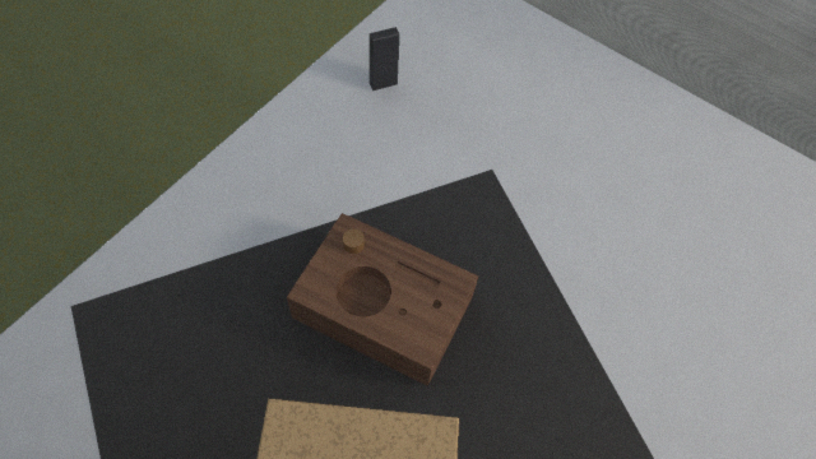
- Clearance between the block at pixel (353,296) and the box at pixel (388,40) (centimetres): 17
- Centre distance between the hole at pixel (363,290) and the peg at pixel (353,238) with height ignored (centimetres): 4
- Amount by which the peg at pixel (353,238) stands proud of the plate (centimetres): 1
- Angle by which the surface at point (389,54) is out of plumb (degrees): 0
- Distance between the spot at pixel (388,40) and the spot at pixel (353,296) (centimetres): 25
